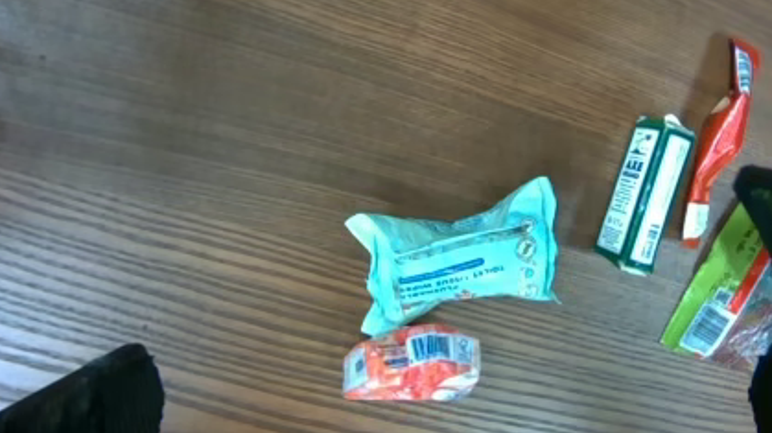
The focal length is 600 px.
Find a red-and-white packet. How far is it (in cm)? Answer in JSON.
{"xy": [723, 135], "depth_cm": 39.9}
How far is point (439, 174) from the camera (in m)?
0.371
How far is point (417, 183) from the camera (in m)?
0.368
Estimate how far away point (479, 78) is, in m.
0.370
